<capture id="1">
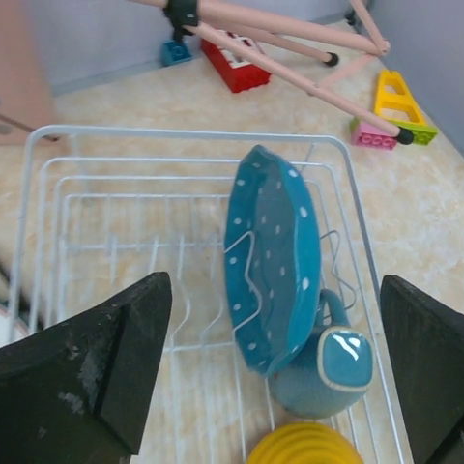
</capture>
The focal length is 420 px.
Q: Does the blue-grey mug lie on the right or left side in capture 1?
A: right
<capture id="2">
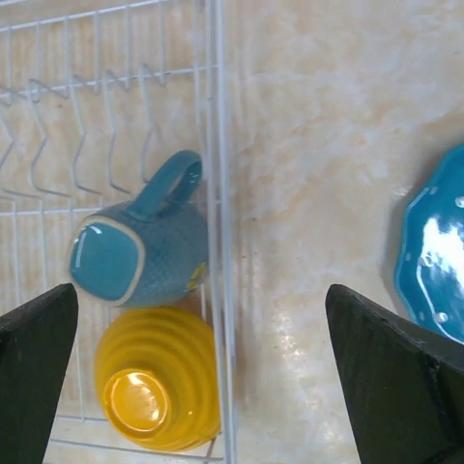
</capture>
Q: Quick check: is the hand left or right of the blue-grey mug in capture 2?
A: right
